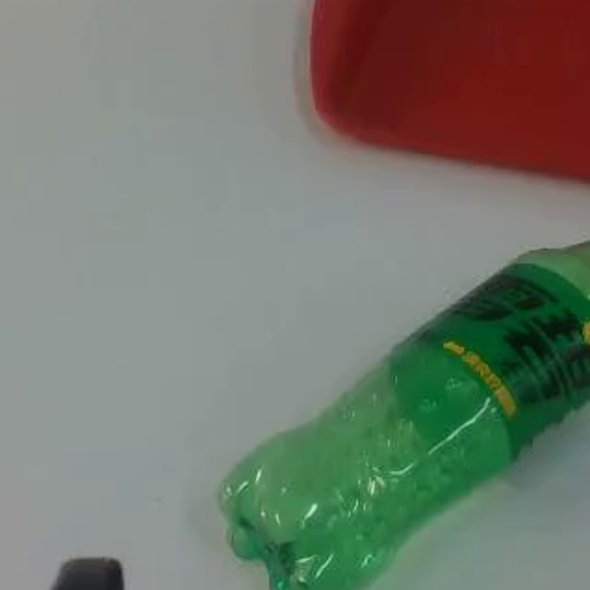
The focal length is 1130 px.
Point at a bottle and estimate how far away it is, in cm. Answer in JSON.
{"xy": [321, 505], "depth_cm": 40.0}
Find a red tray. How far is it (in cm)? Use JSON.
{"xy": [520, 19], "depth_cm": 62.4}
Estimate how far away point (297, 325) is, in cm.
50.9
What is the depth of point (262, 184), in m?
0.57
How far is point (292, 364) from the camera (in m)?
0.50
